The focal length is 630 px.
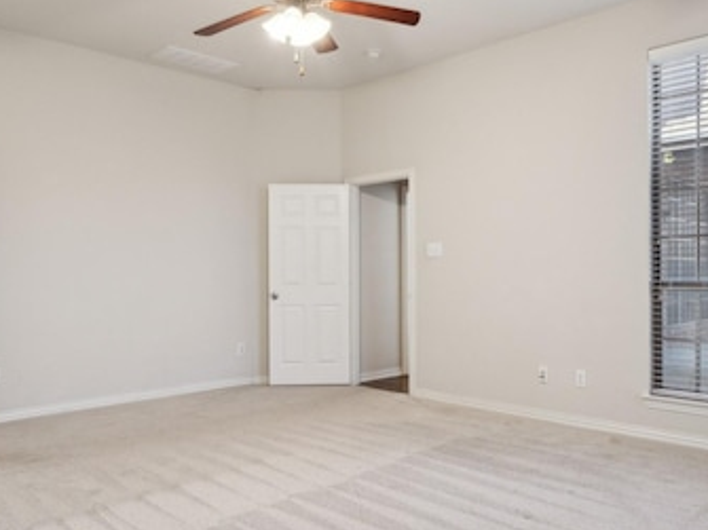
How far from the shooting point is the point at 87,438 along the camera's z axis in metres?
4.46

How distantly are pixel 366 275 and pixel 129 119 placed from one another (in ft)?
8.74

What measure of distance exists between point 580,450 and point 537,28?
308 centimetres

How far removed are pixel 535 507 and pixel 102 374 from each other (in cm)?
398

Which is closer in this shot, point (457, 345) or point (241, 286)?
point (457, 345)

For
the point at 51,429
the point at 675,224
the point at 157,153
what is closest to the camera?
the point at 675,224

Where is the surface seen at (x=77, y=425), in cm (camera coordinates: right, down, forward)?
(-202, 119, 484)

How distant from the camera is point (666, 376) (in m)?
4.00

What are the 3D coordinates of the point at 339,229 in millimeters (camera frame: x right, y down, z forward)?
(-118, -348, 6273)

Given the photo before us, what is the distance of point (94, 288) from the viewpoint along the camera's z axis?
551cm

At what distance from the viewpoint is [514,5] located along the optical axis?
4.31m

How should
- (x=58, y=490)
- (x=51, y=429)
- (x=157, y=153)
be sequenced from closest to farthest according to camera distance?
(x=58, y=490), (x=51, y=429), (x=157, y=153)

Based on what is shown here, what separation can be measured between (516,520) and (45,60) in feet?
16.0

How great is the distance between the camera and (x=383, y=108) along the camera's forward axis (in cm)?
602

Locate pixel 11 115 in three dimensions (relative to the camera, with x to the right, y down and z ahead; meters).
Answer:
(-2.59, -1.14, 5.13)

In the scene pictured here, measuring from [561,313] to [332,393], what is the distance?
2.30 meters

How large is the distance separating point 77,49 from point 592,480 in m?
5.06

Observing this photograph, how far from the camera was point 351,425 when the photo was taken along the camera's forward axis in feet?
15.2

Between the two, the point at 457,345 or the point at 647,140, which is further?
the point at 457,345

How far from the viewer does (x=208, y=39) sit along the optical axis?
5.13 m

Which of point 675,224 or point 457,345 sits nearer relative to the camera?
point 675,224

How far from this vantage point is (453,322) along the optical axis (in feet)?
17.6

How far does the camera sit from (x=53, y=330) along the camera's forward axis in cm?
531
